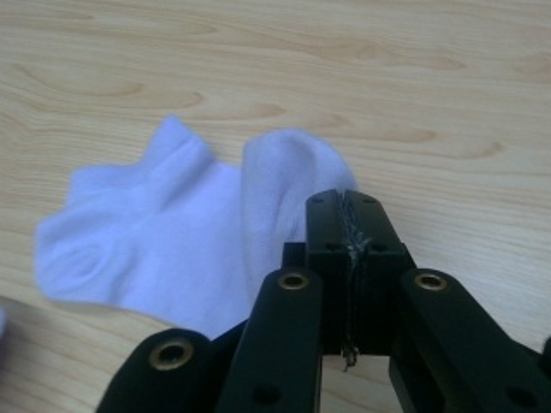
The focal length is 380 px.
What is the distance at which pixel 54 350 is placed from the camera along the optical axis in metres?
0.16

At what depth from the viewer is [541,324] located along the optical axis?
141mm

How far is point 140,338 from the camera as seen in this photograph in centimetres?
16.0

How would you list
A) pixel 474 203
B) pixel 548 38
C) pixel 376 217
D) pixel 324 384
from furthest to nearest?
1. pixel 548 38
2. pixel 474 203
3. pixel 324 384
4. pixel 376 217

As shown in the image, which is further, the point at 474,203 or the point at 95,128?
the point at 95,128

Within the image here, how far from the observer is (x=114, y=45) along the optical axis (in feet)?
0.86

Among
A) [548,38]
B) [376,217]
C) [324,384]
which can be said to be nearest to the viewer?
[376,217]

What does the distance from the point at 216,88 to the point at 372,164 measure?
107 mm

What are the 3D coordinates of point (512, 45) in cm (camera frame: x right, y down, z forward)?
(14.7, -10.0, 22.0)

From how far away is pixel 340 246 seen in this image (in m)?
0.08

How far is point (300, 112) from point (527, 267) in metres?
0.14

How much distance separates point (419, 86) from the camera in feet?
0.69

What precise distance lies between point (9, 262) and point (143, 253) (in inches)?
2.56

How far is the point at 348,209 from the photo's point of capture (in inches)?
4.16

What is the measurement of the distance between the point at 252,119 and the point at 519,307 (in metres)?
0.16

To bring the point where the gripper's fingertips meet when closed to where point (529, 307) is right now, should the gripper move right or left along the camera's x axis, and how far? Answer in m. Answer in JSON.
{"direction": "right", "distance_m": 0.087}

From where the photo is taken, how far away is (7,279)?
18.2 cm

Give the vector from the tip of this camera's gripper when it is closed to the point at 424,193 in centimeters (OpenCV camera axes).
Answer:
(5.5, -1.3, 6.6)

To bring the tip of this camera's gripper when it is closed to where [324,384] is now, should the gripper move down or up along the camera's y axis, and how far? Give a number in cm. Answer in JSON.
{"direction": "down", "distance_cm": 6.2}

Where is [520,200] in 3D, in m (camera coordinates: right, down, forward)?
(0.116, -0.003, 0.169)

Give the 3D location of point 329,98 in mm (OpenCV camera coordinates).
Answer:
(32, -62, 215)

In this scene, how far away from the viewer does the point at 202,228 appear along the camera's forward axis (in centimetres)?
18.3

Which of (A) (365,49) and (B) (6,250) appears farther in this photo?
(A) (365,49)

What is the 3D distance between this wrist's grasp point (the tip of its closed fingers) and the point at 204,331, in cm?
7.8

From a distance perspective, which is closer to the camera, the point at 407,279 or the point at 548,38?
the point at 407,279

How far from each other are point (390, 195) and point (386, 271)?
0.11 metres

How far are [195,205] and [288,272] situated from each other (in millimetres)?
122
